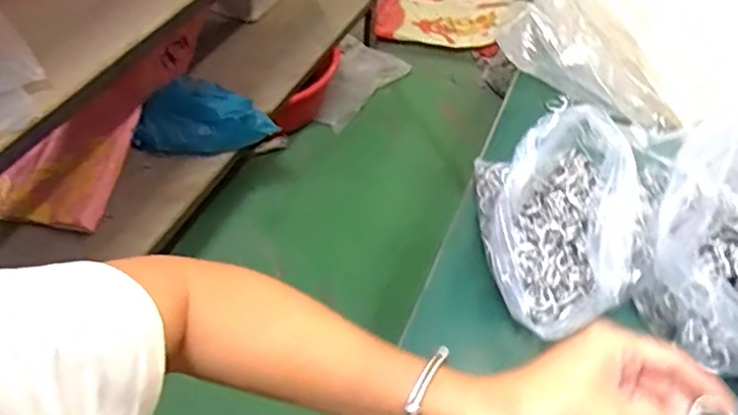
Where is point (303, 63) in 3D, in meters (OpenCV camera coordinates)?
(-0.156, -0.342, 1.474)

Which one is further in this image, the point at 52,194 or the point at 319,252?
the point at 319,252

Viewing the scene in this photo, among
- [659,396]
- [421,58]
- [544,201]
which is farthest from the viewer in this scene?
[421,58]

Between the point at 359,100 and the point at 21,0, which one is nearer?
the point at 21,0

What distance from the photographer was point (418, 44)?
6.253ft

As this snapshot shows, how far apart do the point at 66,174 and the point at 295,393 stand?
3.178 ft

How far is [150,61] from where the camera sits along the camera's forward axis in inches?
51.43

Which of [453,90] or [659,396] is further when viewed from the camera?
[453,90]

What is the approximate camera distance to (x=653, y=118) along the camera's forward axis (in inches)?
25.77

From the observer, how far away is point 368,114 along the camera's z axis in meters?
1.706

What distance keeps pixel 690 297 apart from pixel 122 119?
1014 millimetres

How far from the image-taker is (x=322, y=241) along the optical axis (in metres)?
1.486

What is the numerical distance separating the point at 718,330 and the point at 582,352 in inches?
7.68

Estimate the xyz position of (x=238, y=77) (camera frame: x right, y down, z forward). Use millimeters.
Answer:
(-310, -308, 1471)

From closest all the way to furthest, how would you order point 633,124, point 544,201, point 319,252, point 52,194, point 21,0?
point 544,201 → point 633,124 → point 21,0 → point 52,194 → point 319,252

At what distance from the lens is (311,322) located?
0.362m

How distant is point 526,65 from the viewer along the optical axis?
26.58 inches

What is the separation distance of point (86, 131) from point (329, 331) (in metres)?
0.955

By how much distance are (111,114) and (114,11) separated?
25.1cm

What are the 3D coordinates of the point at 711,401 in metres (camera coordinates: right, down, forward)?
(0.180, 0.102, 0.325)

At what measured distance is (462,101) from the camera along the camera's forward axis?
1700 mm

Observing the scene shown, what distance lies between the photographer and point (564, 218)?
20.12 inches

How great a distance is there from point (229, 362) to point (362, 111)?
1.395 m
